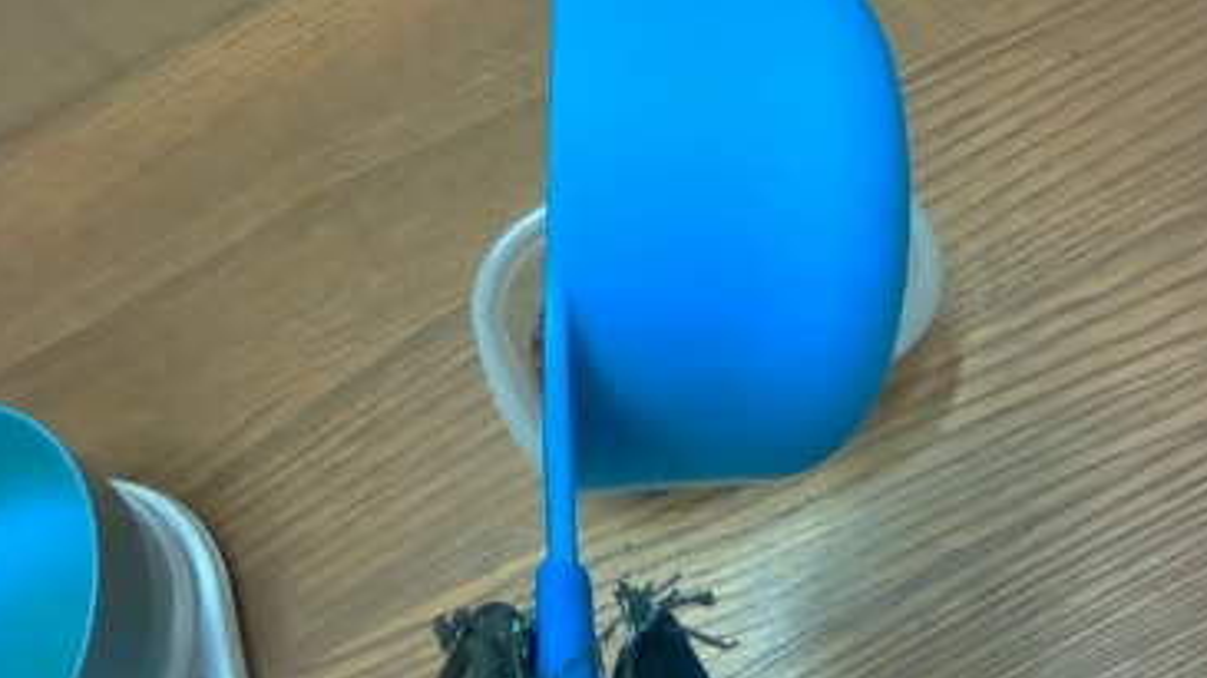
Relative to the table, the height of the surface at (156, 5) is 1.1 in.
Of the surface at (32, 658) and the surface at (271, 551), the surface at (271, 551) is lower.
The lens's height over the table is 15.8 in.
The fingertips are 12.1 in off the table.
